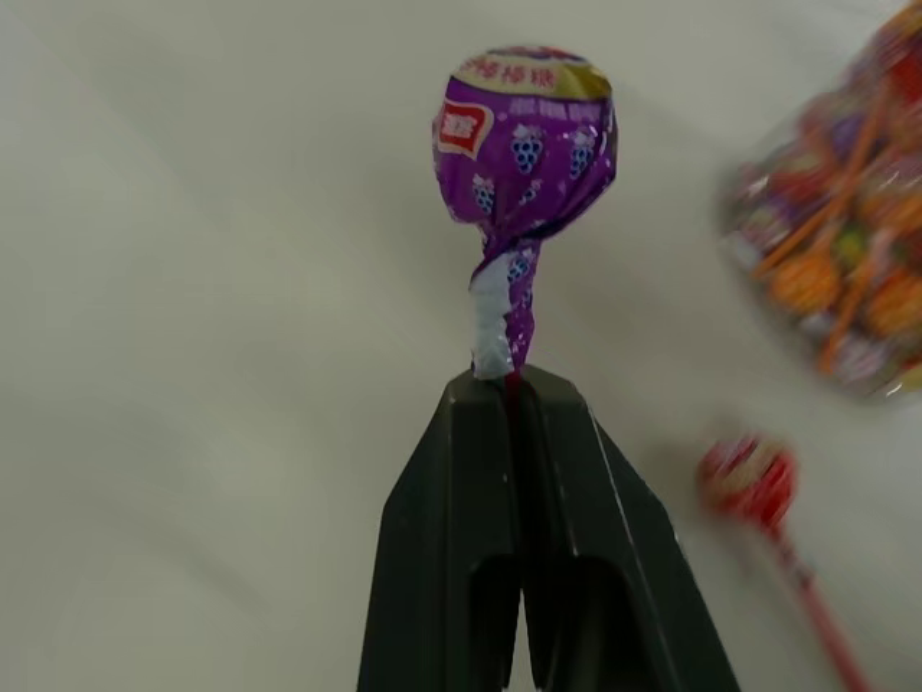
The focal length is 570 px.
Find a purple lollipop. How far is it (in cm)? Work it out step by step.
Location: (523, 129)
Edges: (525, 48), (525, 358)
Span in the image = 358 − 48 = 310 px
Real span ≈ 4.7 cm
Depth = focal length × real span / span in the image = 570 × 4.7 / 310 = 8.6 cm
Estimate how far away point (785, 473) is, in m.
0.17
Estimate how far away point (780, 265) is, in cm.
21.7
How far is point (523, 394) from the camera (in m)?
0.08
